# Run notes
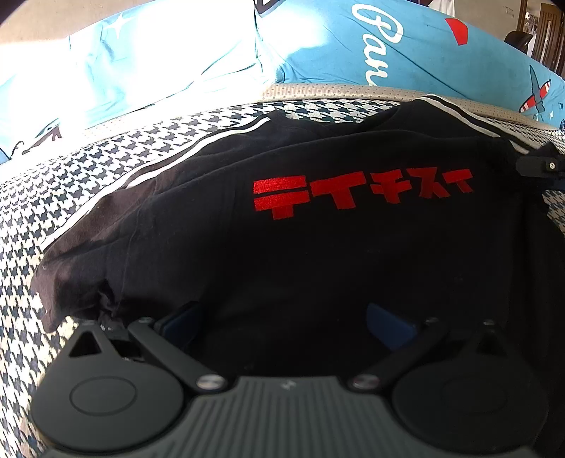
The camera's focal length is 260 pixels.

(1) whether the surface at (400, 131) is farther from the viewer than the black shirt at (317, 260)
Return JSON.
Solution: {"value": true}
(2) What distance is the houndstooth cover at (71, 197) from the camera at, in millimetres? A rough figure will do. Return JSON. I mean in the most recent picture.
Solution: {"value_mm": 209}
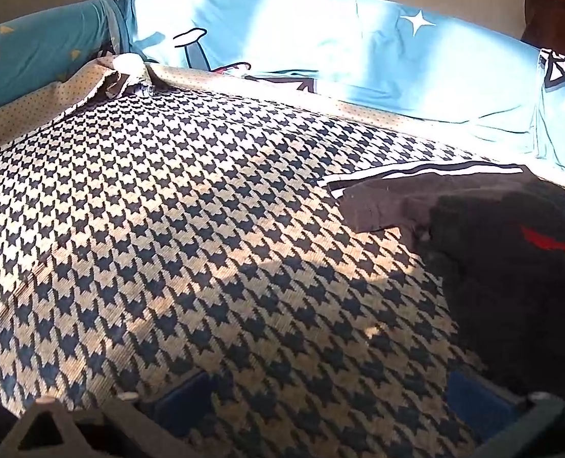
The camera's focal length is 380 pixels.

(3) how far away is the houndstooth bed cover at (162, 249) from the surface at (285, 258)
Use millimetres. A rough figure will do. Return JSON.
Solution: {"value_mm": 91}
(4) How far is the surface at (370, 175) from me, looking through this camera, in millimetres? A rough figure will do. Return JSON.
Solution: {"value_mm": 364}
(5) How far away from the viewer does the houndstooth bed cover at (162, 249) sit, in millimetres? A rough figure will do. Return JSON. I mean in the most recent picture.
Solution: {"value_mm": 270}
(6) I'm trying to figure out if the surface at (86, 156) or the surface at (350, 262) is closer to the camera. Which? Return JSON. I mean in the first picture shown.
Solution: {"value": "surface at (350, 262)"}
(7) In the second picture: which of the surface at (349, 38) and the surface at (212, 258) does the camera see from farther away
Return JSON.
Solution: {"value": "surface at (349, 38)"}
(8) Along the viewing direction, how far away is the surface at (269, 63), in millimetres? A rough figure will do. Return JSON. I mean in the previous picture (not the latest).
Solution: {"value_mm": 287}
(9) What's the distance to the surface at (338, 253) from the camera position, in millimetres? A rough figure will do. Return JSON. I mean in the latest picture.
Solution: {"value_mm": 282}
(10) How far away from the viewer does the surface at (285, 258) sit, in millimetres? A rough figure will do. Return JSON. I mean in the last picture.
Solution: {"value_mm": 272}
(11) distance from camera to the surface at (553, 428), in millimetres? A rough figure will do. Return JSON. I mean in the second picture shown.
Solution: {"value_mm": 65}
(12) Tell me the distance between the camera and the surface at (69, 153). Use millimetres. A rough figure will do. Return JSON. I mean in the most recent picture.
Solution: {"value_mm": 373}
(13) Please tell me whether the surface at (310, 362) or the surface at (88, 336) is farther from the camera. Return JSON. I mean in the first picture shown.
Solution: {"value": "surface at (310, 362)"}
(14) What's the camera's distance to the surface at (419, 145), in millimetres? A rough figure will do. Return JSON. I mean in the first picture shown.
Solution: {"value_mm": 192}
